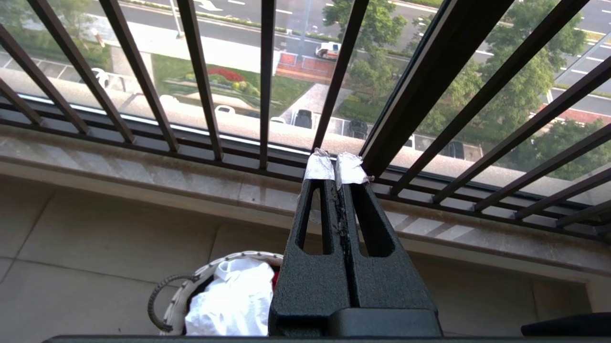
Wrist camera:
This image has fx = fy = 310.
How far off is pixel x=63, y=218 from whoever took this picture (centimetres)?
~86.9 cm

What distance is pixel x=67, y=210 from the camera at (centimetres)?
~87.8 cm

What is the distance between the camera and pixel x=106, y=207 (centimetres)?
~89.2 cm

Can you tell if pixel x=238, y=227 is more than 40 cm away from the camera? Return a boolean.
true

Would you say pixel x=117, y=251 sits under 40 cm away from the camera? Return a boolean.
false

